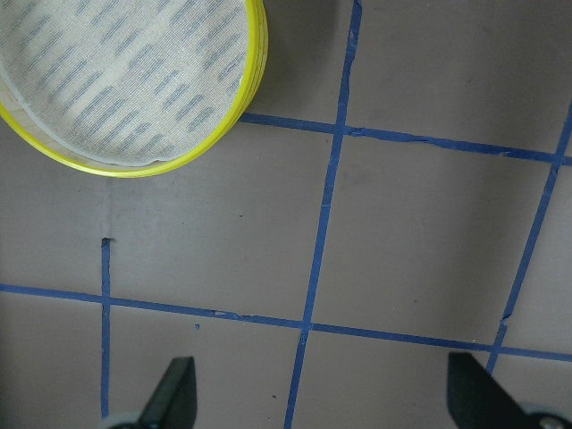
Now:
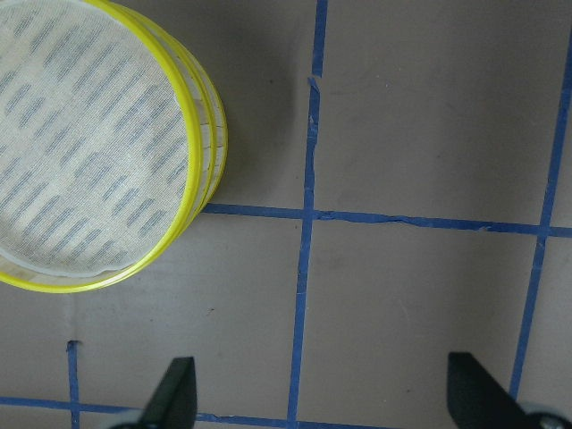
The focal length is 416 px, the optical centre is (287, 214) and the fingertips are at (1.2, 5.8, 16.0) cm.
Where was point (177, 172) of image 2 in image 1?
[228, 69]
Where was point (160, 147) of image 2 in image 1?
[214, 43]
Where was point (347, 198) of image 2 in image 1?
[378, 116]
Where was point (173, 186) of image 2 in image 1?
[224, 83]
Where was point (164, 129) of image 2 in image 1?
[220, 24]
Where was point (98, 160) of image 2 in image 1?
[153, 52]
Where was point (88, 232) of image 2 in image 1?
[139, 125]
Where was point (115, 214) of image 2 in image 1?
[166, 108]
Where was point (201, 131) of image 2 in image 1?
[259, 28]
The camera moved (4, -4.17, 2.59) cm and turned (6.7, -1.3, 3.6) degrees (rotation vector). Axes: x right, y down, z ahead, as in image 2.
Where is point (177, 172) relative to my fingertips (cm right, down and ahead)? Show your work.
Match in image 1: (228, 69)
Lens distortion: small
With the camera's turn undone = (228, 69) rotated by (-6.7, 1.3, -3.6) degrees = (232, 125)
Disparity in x = 232 - 177 = 55 px
Pixels from centre = 232 - 287 = -55 px
Depth = (focal length · move right - pixels from centre · move ahead) / disparity = (416 · 4 - (-55) · 2.59) / 55 = (1664 - (-142.45)) / 55 = 1806.45 / 55 = 32.8 cm
Right of the camera = (x - centre x) · depth / focal length = (177 - 287) · 32.8 / 416 = -8.7 cm
Down from the camera = (y - centre y) · depth / focal length = (172 - 214) · 32.8 / 416 = -3.3 cm
Offset = (right, down, depth) - fingertips = (-8.7, -3.3, 32.8) - (1.2, 5.8, 16.0) = (-9.9, -9.1, 16.8) cm
Is that point where the fingertips would close? no
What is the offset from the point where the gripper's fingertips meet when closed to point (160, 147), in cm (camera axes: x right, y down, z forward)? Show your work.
Match in image 1: (214, 43)
Lens distortion: small
With the camera's turn undone = (214, 43) rotated by (-6.7, 1.3, -3.6) degrees = (218, 102)
Disparity in x = 218 - 160 = 58 px
Pixels from centre = 218 - 287 = -69 px
Depth = (focal length · move right - pixels from centre · move ahead) / disparity = (416 · 4 - (-69) · 2.59) / 58 = (1664 - (-178.71)) / 58 = 1842.71 / 58 = 31.8 cm
Right of the camera = (x - centre x) · depth / focal length = (160 - 287) · 31.8 / 416 = -9.7 cm
Down from the camera = (y - centre y) · depth / focal length = (147 - 214) · 31.8 / 416 = -5.1 cm
Offset = (right, down, depth) - fingertips = (-9.7, -5.1, 31.8) - (1.2, 5.8, 16.0) = (-10.9, -10.9, 15.8) cm
Is that point where the fingertips would close? no
